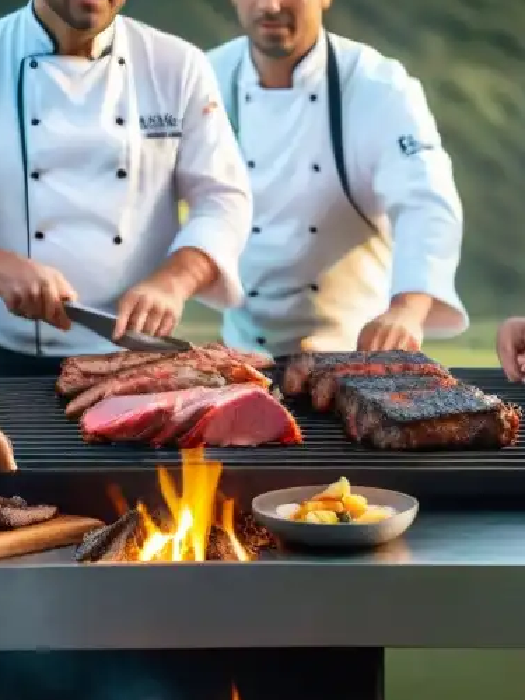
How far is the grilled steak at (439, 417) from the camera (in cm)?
333.8
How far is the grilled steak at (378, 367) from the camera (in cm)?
368.7
